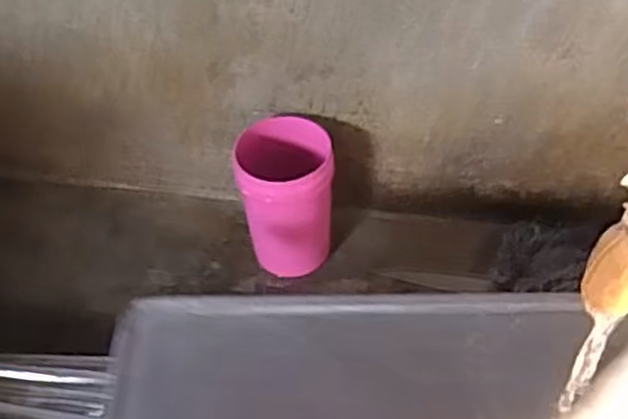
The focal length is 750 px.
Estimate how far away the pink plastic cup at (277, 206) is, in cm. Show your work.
Edges: (283, 115), (283, 279)
True span ≈ 15.6 cm
Apparent span = 279 - 115 = 164 px
Depth = focal length · true span / apparent span = 750 · 15.6 / 164 = 71.3 cm
